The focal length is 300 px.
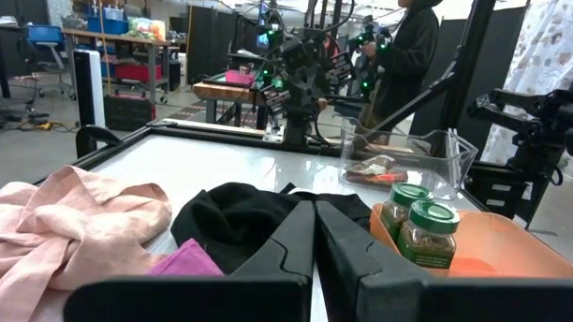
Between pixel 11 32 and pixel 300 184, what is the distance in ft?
16.223

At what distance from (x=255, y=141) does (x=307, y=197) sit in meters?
0.320

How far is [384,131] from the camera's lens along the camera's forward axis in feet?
2.446

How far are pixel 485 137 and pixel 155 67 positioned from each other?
4.586 metres

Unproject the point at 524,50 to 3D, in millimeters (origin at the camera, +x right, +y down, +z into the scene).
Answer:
(2006, -934, 2520)

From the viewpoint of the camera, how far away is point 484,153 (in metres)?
2.974

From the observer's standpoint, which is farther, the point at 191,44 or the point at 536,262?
the point at 191,44

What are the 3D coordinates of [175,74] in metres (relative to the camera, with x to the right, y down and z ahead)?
(-1.915, -1.493, 5.238)

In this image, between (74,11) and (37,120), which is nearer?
(37,120)

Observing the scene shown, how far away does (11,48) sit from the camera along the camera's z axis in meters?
3.797

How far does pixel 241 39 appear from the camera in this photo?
3.282m

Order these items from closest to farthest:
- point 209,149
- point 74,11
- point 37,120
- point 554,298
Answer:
1. point 554,298
2. point 209,149
3. point 37,120
4. point 74,11

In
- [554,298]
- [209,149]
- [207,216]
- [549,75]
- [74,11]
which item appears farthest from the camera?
[74,11]

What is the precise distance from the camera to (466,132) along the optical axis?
326.5 cm

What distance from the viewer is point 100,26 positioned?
14.367ft

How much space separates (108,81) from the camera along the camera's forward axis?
4639mm

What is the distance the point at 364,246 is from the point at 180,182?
1.674ft

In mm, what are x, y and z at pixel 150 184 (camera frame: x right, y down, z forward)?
(-201, 35, 446)

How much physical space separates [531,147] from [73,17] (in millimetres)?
5524

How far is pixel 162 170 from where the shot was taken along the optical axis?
0.570 meters

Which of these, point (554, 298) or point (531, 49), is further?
point (531, 49)

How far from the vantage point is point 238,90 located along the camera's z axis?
1.793 meters

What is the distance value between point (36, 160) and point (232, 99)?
2008mm
